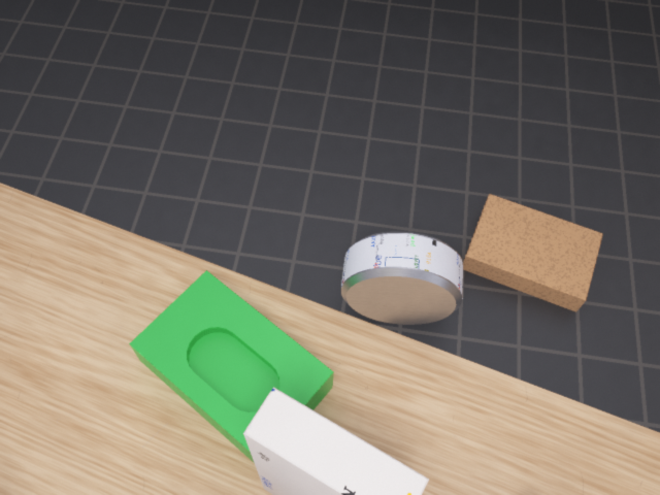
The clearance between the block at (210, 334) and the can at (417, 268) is 47 mm.
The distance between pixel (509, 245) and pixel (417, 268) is 119 mm.
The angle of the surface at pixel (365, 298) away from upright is 0°.
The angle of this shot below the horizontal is 60°.
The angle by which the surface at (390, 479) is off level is 0°.
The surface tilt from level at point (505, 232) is 0°.
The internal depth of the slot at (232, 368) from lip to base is 10 mm.
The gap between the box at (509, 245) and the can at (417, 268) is 26 mm.
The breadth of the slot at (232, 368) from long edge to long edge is 37 mm.
